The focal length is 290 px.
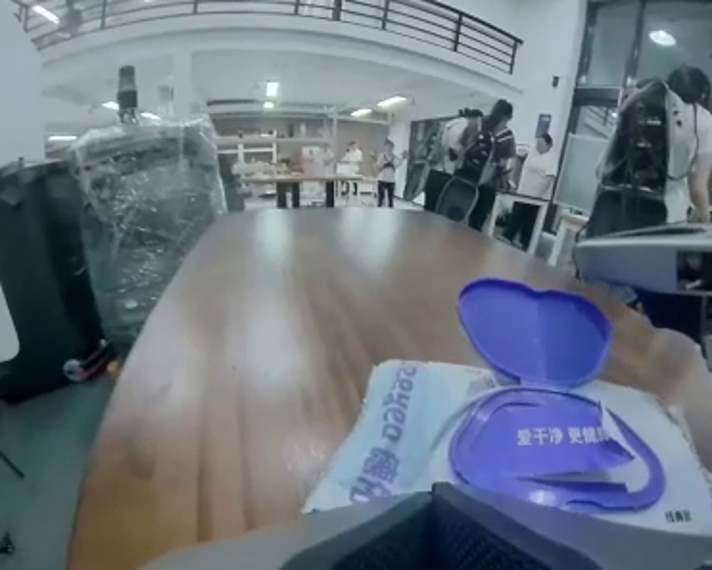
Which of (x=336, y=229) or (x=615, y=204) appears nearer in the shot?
(x=336, y=229)

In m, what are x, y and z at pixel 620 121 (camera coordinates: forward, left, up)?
(0.725, -0.879, 0.656)

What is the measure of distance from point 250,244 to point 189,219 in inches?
30.08

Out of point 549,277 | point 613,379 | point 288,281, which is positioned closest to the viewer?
point 613,379

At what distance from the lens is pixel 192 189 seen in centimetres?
105.7

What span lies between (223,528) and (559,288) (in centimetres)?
44.8

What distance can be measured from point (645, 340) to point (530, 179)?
12.048 ft

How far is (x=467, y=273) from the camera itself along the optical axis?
1.230 ft

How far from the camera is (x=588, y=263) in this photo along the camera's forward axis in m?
0.144

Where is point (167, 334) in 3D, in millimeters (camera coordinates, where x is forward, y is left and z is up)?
(224, 154, -34)

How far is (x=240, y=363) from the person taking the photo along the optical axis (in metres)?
0.193

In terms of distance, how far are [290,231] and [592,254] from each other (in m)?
0.486

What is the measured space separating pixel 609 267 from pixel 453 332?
13.3 cm

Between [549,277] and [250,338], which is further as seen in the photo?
[549,277]

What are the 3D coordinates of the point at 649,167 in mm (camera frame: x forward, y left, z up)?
(636, -910, 456)

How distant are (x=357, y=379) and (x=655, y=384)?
0.252 meters

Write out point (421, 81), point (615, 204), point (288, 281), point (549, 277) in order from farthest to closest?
1. point (421, 81)
2. point (615, 204)
3. point (549, 277)
4. point (288, 281)

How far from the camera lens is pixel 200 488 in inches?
4.23

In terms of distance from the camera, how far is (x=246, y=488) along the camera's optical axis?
0.109 meters

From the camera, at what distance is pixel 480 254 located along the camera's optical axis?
0.479 m

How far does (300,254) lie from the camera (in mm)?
417

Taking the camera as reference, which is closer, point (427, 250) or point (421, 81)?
point (427, 250)

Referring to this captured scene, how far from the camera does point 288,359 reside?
19.7 cm
